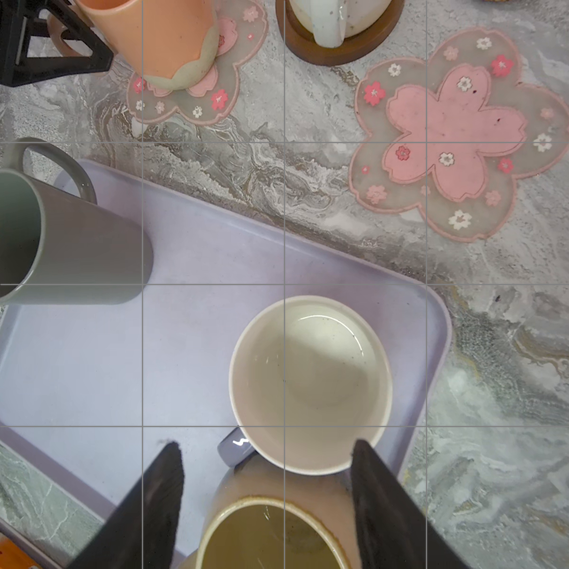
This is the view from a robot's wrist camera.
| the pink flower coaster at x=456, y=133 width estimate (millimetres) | 143 |
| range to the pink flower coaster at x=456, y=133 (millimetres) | 244 |
